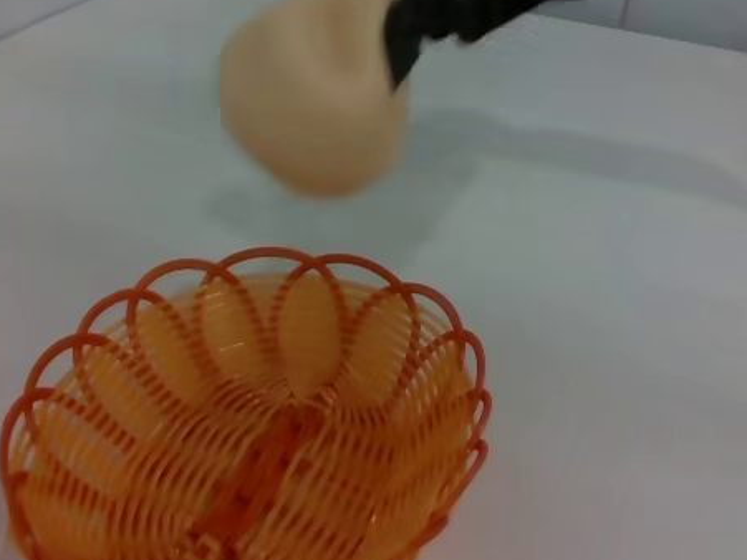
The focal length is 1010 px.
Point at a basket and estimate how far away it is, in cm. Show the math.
Position in the image: (277, 426)
Edge pixels: (7, 416), (487, 416)
Span in pixels = 487 - 7 = 480 px
Real span ≈ 17.5 cm
Distance from the camera = focal length · real span / span in pixels = 1010 · 17.5 / 480 = 36.8 cm
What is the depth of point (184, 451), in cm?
35.4
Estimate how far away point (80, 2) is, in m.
0.771
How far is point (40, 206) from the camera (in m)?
0.495
